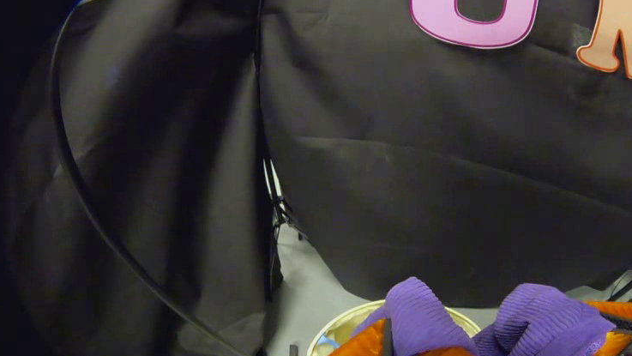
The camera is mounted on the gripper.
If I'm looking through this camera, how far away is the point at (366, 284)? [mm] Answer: Around 809 millimeters
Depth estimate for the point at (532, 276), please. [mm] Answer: Around 535 millimeters
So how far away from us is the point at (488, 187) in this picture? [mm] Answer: Around 513 millimeters
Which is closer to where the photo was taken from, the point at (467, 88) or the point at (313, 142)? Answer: The point at (467, 88)
